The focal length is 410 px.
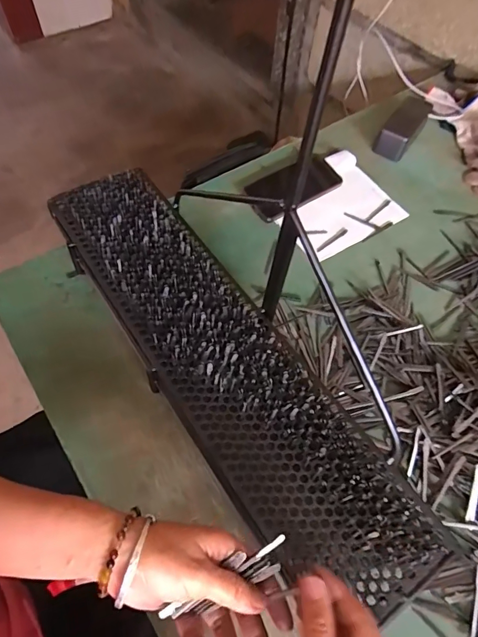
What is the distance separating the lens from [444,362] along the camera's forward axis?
1.799 ft

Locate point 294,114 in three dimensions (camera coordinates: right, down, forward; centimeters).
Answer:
(18.5, -68.4, 139.2)

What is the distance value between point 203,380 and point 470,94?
2.648 ft

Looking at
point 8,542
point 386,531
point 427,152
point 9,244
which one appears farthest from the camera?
point 9,244

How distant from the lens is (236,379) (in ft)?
1.420

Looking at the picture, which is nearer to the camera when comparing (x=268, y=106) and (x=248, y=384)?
(x=248, y=384)

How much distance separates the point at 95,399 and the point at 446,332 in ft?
1.556

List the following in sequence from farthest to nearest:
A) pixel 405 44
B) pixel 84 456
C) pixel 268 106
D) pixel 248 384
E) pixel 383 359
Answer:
pixel 268 106 → pixel 405 44 → pixel 383 359 → pixel 84 456 → pixel 248 384

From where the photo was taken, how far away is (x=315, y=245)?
0.650 meters

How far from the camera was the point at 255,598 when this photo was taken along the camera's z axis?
0.299m

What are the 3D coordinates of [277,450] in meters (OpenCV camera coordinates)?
(0.037, 0.130, 0.409)

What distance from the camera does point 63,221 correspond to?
557 mm

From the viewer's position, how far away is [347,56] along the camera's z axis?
4.179 feet

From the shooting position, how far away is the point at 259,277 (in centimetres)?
59.3

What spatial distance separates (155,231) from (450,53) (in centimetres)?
87.8

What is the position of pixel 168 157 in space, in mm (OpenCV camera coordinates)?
(-298, -682, 1739)

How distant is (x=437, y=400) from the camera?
505 millimetres

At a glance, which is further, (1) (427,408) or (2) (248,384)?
(1) (427,408)

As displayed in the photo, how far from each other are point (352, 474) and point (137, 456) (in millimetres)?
238

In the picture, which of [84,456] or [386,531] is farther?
[84,456]

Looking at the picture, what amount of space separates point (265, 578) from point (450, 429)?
0.292 metres

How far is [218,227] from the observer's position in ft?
2.098

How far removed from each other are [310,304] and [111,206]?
303 mm
